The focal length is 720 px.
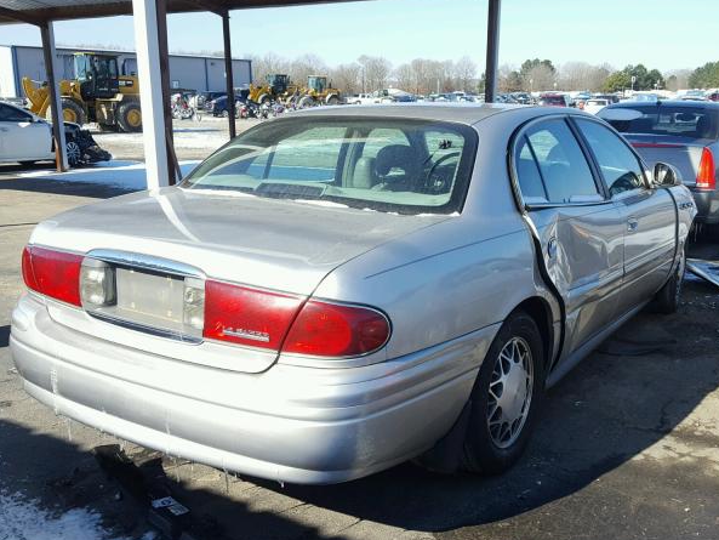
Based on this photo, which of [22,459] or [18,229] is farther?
[18,229]

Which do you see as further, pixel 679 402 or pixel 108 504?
pixel 679 402

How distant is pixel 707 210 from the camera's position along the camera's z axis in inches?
299

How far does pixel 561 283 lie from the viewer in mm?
3328

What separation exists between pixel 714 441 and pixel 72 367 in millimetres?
2978

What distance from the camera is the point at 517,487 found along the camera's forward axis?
3.07 m

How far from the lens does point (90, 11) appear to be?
1490cm

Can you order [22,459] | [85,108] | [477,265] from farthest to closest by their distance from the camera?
1. [85,108]
2. [22,459]
3. [477,265]

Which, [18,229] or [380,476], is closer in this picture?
[380,476]

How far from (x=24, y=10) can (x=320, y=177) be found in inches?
589

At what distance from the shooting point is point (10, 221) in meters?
9.85

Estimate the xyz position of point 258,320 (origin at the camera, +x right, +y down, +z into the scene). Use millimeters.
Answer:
(-319, 161, 2298)

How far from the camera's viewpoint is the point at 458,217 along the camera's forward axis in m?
2.84

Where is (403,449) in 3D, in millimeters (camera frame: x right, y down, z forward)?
(148, 609, 2458)

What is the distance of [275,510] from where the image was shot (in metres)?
2.90

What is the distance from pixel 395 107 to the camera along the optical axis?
149 inches

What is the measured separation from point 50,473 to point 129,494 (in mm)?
593

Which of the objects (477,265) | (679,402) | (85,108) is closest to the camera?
(477,265)

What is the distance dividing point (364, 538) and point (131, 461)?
1.04 meters

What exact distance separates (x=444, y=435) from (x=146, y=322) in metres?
1.16

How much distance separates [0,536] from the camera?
2670 millimetres

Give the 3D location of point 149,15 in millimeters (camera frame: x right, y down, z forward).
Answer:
(-2351, -2854, 8098)

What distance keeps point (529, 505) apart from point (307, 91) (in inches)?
1910
